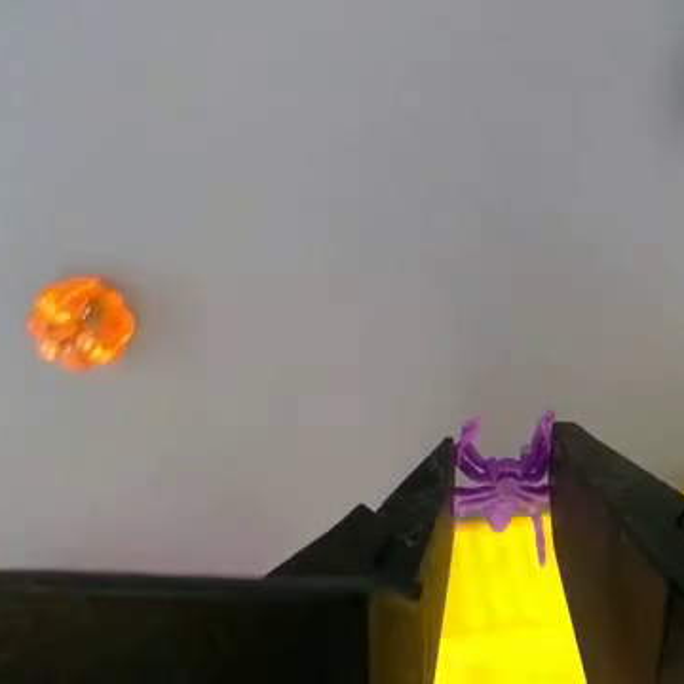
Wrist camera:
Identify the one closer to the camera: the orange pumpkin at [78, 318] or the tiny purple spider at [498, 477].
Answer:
the tiny purple spider
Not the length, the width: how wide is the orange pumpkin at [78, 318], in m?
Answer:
0.026 m
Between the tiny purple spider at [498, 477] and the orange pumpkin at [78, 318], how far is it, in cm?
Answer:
11.6 cm
